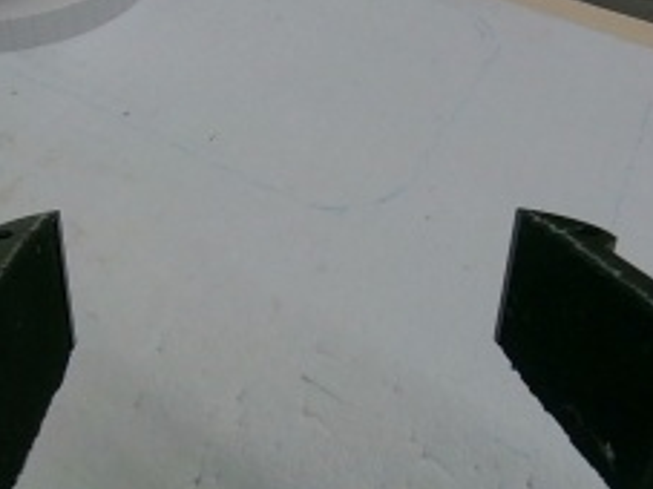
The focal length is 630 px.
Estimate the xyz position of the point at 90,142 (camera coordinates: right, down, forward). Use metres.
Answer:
(-0.091, -0.040, 0.235)

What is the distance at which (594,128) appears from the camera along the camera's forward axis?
0.284 metres

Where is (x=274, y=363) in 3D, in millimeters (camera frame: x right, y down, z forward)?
(-15, 35, 180)

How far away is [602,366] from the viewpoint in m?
0.092

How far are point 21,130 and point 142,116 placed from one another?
0.048m

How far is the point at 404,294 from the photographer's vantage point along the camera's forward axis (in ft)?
0.675

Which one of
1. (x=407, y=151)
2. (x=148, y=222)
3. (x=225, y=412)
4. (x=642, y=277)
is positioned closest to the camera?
(x=642, y=277)

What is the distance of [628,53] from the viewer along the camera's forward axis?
332mm

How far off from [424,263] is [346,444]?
2.90 inches

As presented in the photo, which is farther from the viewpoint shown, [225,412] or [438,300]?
[438,300]

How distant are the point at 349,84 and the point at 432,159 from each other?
5.7 centimetres

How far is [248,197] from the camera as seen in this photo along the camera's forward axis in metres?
0.226

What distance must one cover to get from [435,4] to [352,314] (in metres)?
0.213

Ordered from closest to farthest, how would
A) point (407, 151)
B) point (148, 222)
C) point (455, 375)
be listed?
1. point (455, 375)
2. point (148, 222)
3. point (407, 151)

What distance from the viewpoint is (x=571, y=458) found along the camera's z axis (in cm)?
17.5

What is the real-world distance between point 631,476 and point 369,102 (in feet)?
0.696

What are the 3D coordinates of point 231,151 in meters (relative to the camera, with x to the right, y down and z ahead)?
(-0.037, -0.036, 0.242)

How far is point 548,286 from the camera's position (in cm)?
10.4

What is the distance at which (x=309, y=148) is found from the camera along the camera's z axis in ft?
0.819

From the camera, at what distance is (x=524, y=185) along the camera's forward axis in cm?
25.3

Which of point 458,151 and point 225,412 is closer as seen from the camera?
point 225,412

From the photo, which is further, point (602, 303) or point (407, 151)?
point (407, 151)

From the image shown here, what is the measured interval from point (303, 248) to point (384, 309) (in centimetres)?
3.4
